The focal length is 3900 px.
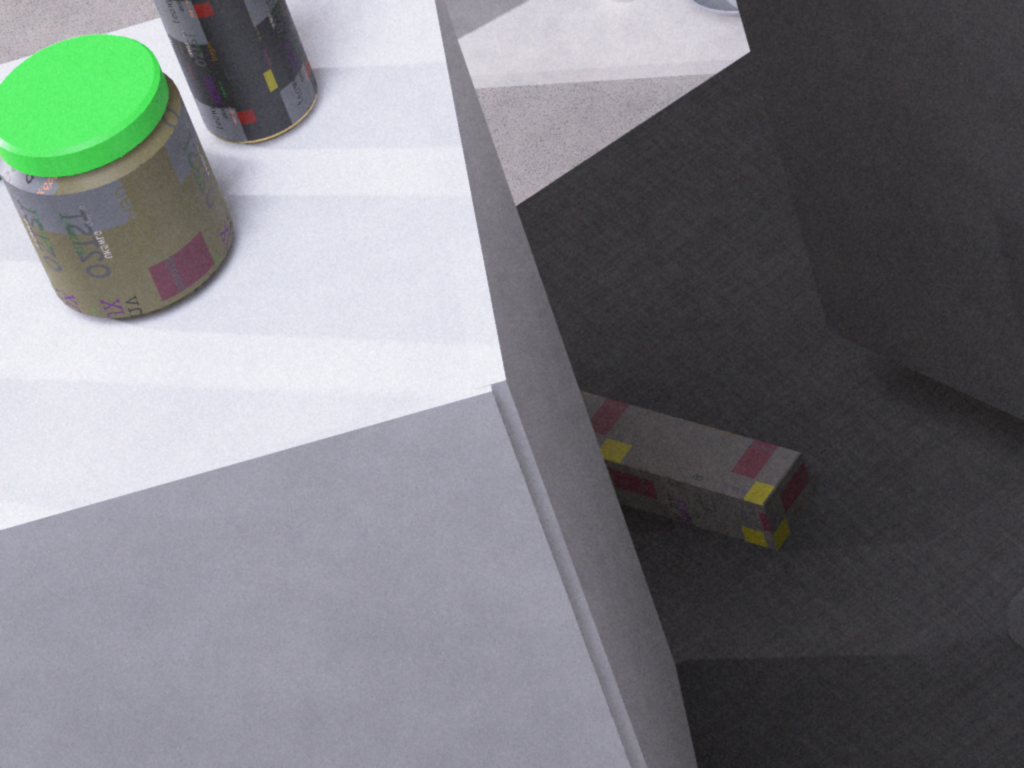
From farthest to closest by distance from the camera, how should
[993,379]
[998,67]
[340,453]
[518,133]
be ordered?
[518,133] > [993,379] > [998,67] > [340,453]

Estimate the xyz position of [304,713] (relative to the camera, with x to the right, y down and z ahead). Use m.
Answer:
(-0.089, 0.141, 1.672)

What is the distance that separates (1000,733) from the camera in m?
2.039

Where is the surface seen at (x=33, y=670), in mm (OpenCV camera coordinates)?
(-200, 120, 1634)

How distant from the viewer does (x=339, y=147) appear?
1696 millimetres

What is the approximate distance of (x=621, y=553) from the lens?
6.410 feet

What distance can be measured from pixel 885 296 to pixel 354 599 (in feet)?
1.815

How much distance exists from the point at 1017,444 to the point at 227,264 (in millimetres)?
667

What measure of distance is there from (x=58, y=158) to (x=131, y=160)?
0.030 metres

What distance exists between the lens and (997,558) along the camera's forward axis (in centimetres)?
212.7

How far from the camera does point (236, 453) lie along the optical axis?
5.162ft

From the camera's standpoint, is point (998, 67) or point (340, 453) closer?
point (340, 453)

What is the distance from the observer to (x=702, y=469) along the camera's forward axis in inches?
85.75

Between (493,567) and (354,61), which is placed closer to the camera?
(493,567)

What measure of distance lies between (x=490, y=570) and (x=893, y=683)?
1.667ft

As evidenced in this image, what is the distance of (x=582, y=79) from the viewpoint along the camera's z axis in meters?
3.474

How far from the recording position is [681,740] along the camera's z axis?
200.8 centimetres
